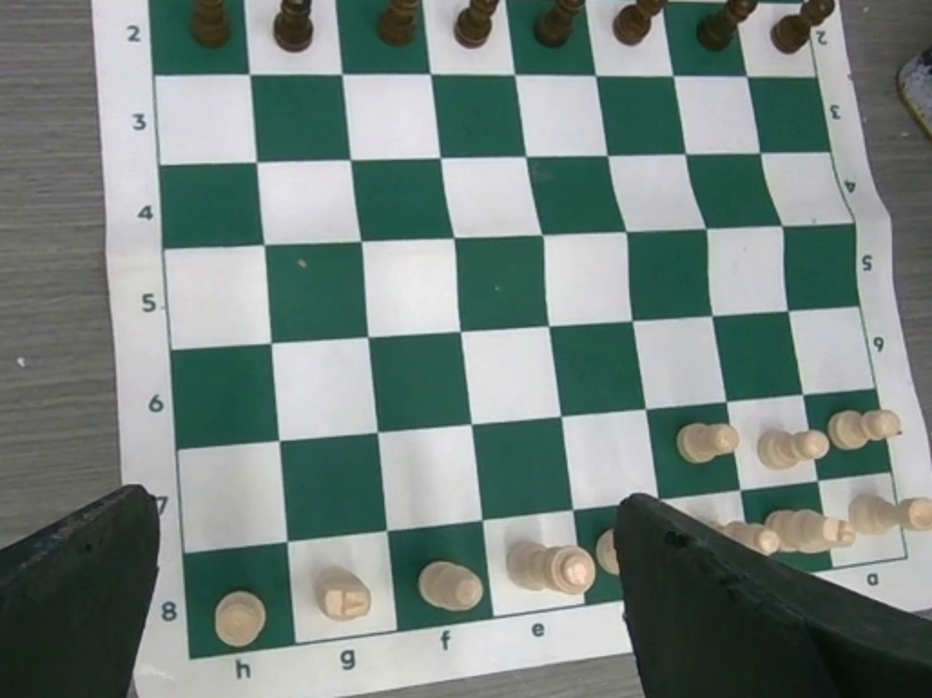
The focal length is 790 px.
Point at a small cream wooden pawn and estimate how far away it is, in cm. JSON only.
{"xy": [784, 448], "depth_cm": 31.2}
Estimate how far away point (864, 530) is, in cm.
32.7
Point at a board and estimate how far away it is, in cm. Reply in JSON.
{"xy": [490, 258], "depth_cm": 31.4}
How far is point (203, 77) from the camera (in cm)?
30.5
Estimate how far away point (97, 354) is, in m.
0.284
